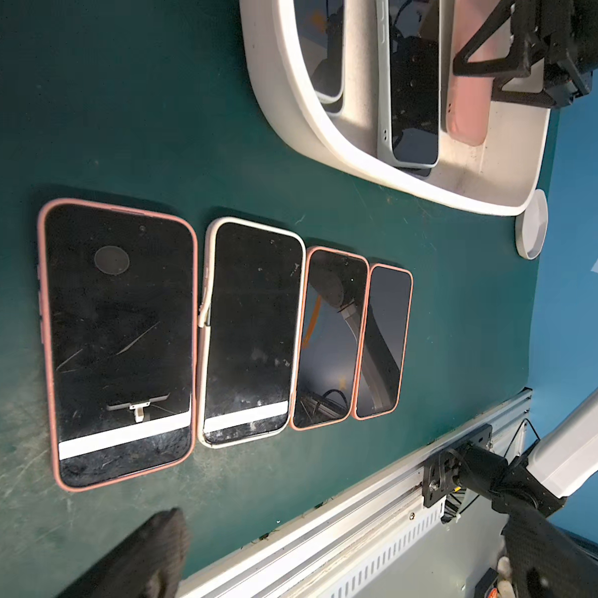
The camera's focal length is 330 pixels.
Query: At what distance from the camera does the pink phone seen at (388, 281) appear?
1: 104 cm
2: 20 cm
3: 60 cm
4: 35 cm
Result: 4: 35 cm
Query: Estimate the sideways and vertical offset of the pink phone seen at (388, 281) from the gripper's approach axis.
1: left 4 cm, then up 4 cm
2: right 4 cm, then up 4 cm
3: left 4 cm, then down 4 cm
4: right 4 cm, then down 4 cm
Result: 4: right 4 cm, then down 4 cm
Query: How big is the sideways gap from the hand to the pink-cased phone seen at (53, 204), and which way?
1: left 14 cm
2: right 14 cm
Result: 1: left 14 cm
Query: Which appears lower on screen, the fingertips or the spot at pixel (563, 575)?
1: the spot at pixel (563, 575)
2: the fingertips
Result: 1: the spot at pixel (563, 575)
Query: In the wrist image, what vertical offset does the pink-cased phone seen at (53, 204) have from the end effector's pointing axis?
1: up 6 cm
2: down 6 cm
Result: 1: up 6 cm
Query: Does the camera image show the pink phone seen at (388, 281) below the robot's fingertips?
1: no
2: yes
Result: 1: no
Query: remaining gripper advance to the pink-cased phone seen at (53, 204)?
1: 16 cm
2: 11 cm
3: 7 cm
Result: 2: 11 cm
